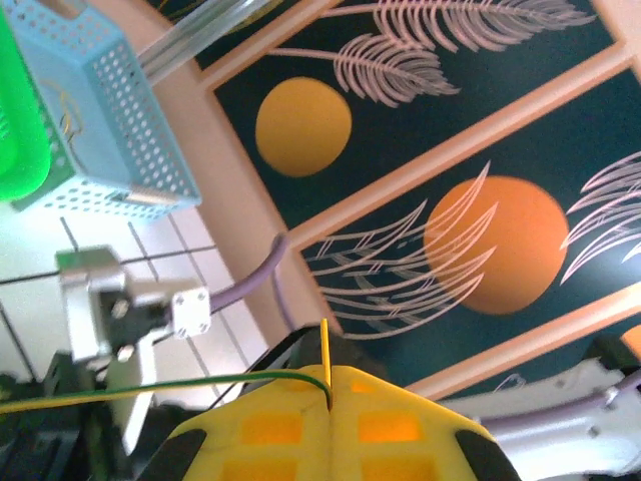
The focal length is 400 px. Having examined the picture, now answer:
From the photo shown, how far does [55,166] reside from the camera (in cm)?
34.5

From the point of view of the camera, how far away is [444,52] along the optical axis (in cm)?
66.2

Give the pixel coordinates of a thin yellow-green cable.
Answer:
(326, 346)

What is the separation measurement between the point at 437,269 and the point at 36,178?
0.584 m

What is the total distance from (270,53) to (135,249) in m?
0.449

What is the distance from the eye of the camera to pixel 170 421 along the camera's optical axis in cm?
20.4

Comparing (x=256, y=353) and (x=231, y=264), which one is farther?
(x=231, y=264)

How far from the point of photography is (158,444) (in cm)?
19.0

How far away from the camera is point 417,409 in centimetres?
7.0

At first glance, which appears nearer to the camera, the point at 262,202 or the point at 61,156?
the point at 61,156

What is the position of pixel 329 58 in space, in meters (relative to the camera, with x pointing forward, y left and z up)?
(0.704, -0.019, 0.329)

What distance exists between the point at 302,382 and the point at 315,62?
0.721 metres

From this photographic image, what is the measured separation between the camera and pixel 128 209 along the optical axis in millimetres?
460

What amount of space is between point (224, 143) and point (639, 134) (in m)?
0.691

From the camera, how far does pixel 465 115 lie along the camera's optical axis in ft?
2.170

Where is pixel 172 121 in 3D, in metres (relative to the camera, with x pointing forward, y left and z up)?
(0.773, 0.286, 0.237)

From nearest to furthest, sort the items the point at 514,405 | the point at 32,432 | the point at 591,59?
1. the point at 32,432
2. the point at 514,405
3. the point at 591,59

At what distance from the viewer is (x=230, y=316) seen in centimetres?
62.2
